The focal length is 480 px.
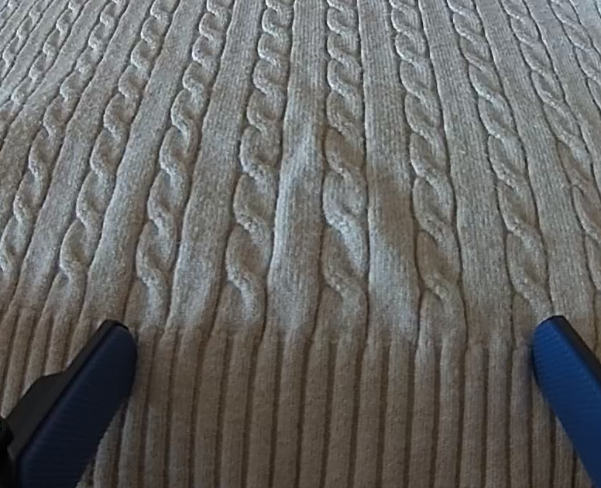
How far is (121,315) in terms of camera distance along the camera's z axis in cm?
11.1

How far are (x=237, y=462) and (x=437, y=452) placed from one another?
4.3 centimetres

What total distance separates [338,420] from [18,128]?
140mm

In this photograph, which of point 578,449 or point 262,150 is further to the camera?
point 262,150

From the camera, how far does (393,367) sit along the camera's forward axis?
103mm

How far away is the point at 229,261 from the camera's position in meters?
0.12

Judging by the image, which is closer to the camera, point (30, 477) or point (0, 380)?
point (30, 477)

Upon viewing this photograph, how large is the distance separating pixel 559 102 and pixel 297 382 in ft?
0.41

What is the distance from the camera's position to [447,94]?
143mm

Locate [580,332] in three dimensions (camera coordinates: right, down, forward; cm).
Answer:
(6.8, 2.3, 10.1)

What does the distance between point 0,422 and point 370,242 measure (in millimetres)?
92

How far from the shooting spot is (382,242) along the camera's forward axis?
0.381 feet

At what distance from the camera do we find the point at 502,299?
0.11m

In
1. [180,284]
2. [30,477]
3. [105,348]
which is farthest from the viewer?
[180,284]

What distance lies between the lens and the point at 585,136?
5.18 inches

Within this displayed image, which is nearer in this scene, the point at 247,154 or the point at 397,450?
the point at 397,450

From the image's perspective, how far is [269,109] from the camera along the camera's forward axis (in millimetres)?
144

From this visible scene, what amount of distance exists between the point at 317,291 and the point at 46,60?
154 millimetres

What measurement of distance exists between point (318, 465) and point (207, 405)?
27 mm

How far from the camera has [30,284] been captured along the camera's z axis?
115 mm

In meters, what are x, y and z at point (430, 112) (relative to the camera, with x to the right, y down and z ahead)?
(0.040, -0.040, 0.139)

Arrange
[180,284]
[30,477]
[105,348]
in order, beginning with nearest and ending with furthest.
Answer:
[30,477] → [105,348] → [180,284]

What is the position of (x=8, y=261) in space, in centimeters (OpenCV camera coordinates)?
(-8.4, 0.7, 11.9)
